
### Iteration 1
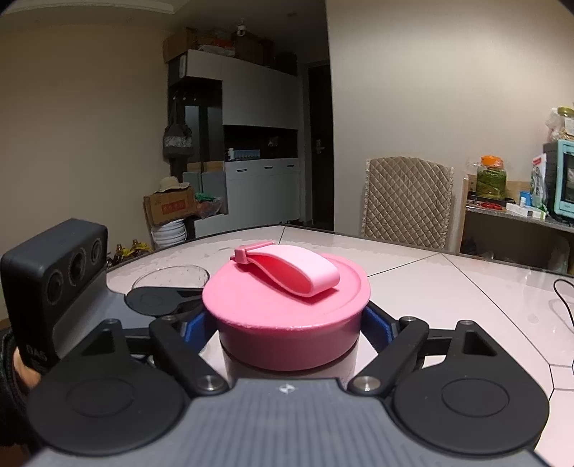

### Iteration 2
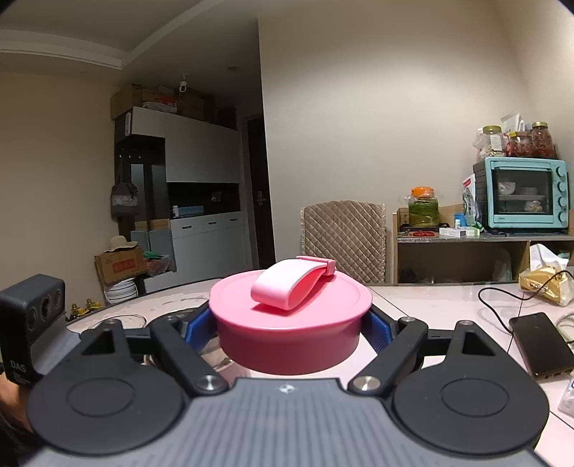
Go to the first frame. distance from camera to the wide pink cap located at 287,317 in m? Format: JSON {"result_m": 0.112}
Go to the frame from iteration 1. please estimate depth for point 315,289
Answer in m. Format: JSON {"result_m": 0.127}
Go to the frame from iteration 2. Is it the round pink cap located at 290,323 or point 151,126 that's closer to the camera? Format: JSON {"result": "round pink cap located at 290,323"}
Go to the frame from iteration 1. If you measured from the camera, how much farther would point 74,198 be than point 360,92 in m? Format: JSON {"result_m": 0.343}
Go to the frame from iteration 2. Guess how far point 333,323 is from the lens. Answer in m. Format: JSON {"result_m": 0.107}
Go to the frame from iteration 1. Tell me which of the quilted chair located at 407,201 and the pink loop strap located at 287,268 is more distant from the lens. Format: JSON {"result": "quilted chair"}
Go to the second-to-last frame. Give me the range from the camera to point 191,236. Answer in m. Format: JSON {"result_m": 2.220}
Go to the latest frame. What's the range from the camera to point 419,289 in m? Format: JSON {"result_m": 0.555}
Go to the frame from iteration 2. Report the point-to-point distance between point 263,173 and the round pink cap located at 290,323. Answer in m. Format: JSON {"result_m": 3.317}
